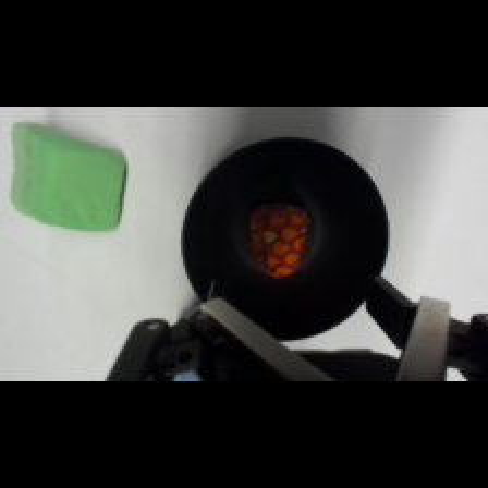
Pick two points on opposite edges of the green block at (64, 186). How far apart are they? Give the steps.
Physical size ≈ 7.4 cm
Opposite edges: (58, 224), (72, 138)
Apparent size = √((72 - 58)² + (224 - 138)²) = 87 px
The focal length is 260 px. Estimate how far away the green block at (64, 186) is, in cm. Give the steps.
Depth = focal length · physical size / apparent size = 260 · 7.4 / 87 = 22.1 cm
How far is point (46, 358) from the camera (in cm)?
30.1
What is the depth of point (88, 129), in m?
0.25
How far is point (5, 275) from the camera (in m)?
0.28
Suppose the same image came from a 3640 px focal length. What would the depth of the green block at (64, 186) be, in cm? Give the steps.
Depth = focal length · physical size / apparent size = 3640 · 7.4 / 87 = 309.6 cm
